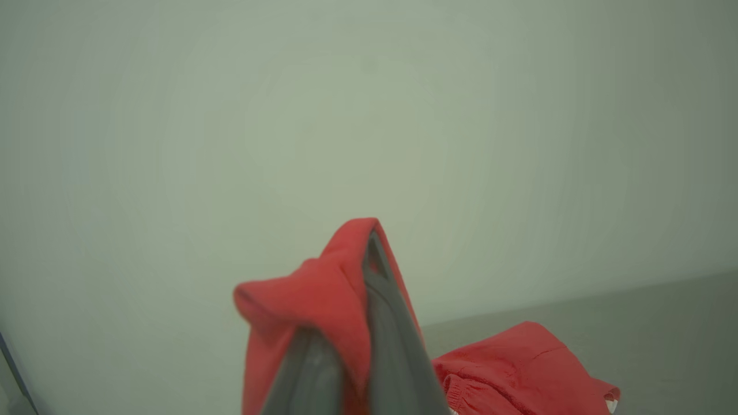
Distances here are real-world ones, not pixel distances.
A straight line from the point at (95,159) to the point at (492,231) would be 841 millimeters long.
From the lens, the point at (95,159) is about 557 millimeters away.
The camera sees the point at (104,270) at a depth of 617 millimeters.
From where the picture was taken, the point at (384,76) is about 530 millimeters away.
